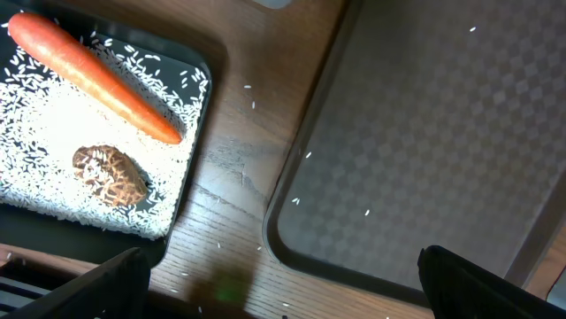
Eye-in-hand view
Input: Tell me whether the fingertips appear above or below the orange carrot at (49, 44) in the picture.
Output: below
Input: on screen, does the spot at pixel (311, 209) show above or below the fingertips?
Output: above
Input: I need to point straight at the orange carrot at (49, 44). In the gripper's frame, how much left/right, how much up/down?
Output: left: 17.1 cm; up: 5.6 cm
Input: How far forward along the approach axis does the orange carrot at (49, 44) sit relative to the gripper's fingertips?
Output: 15.1 cm
